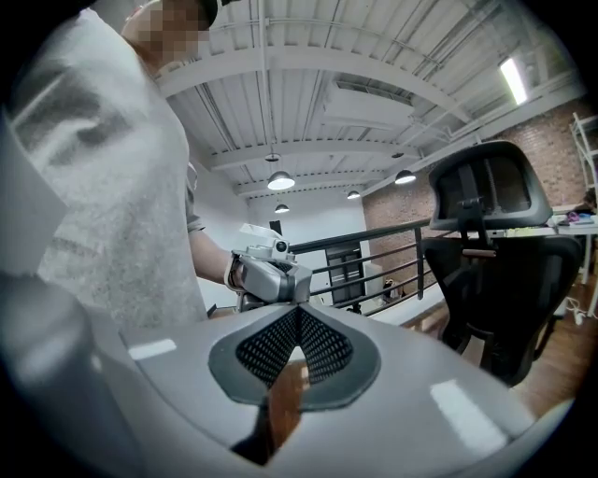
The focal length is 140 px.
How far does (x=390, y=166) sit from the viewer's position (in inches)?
173.96

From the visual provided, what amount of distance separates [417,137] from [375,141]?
3.951 feet

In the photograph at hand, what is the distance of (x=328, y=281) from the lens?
667.6cm

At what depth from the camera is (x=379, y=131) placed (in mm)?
2399

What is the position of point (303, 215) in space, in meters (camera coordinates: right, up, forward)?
(0.103, 0.882, 5.980)

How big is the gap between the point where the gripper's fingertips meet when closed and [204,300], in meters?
2.453

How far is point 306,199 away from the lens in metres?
5.963

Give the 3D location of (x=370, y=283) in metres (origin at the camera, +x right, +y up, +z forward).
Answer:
(3.611, -2.471, 6.702)

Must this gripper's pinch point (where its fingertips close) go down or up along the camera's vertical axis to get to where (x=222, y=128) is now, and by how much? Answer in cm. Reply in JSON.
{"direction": "up", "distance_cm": 178.8}

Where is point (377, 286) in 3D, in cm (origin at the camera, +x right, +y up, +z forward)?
(371.0, -245.8, 619.3)

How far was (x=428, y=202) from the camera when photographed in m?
3.278

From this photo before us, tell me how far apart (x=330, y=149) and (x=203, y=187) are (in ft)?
8.676

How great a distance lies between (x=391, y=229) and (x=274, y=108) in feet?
7.410

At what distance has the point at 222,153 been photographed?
7.943 feet

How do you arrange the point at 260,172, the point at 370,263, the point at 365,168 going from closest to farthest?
the point at 260,172
the point at 365,168
the point at 370,263

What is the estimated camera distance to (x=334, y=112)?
1583mm

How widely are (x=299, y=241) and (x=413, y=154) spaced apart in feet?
16.622

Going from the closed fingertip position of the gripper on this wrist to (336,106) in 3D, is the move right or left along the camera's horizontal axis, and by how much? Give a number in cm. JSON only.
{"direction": "right", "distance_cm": 49.1}

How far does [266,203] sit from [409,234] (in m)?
5.608

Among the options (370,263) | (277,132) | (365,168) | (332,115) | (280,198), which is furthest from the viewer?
(370,263)

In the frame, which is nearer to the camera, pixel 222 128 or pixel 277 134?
pixel 222 128

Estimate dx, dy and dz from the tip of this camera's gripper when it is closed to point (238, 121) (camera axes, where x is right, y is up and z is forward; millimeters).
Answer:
(-976, 1862, 1668)

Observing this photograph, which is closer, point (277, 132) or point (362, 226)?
point (277, 132)

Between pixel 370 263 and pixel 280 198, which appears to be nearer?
pixel 280 198

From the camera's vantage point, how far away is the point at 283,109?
1.718 meters

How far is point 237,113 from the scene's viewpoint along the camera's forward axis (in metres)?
1.601

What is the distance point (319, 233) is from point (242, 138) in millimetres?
4652
